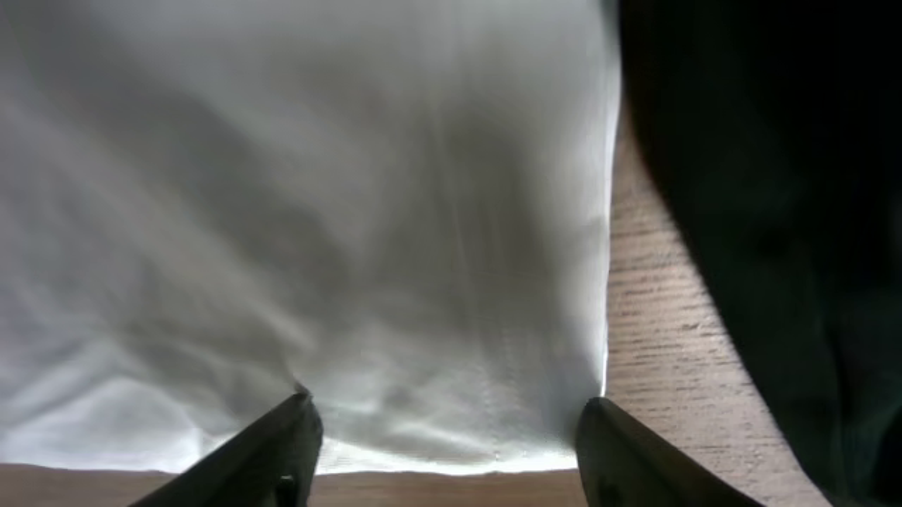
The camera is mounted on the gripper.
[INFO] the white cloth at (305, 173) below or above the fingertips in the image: Above.
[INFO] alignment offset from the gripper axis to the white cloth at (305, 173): Left: 1 in, up: 2 in.
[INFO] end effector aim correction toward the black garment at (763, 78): Right: 2 in, up: 3 in.
